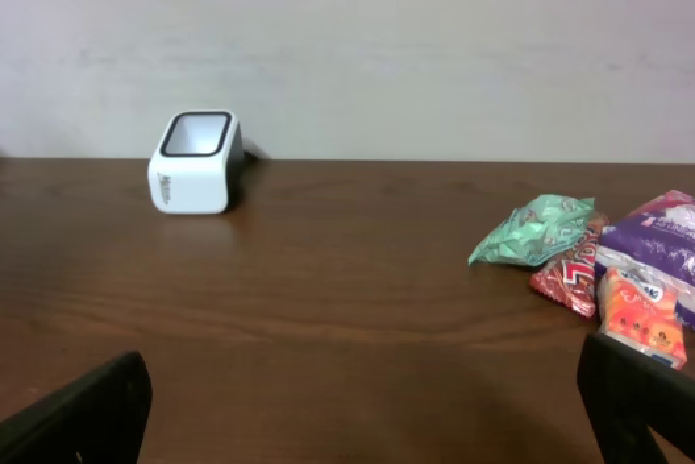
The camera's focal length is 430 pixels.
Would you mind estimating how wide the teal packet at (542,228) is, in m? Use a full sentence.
From the image, the width of the teal packet at (542,228) is estimated at 0.050 m.
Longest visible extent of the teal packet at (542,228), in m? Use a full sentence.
The longest side of the teal packet at (542,228) is approximately 0.113 m.
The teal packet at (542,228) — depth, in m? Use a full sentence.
The z-distance from the camera to the teal packet at (542,228) is 0.371 m.
